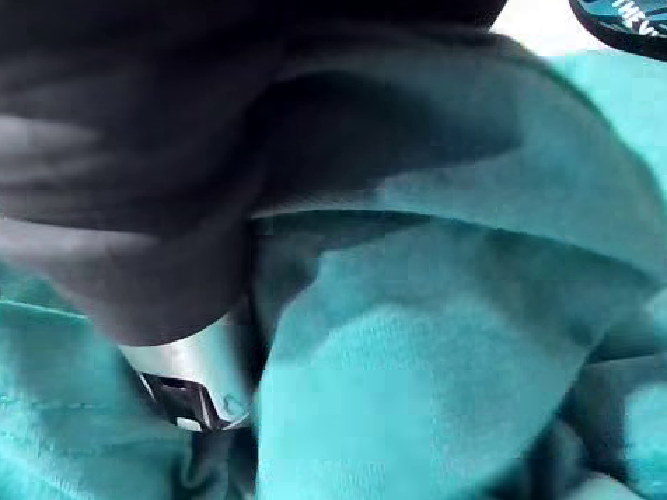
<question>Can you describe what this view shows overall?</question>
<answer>Rumpled teal fabric fills most of the view, with a large blurry dark shape over the upper left and a silver and black part sticking out below it. A bright white area and part of a dark item with white letters show at the top right.</answer>
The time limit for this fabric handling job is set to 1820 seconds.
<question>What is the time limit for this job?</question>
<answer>The time limit is 1820 seconds.</answer>
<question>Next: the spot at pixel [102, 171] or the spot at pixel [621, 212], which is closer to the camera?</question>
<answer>spot at pixel [102, 171]</answer>
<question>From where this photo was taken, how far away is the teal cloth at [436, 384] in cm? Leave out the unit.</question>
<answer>6.3</answer>
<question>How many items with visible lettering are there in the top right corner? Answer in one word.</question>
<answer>One</answer>
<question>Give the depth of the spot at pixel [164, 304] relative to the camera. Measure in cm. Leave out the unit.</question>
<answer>5.7</answer>
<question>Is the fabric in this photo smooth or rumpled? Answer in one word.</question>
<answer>Rumpled</answer>
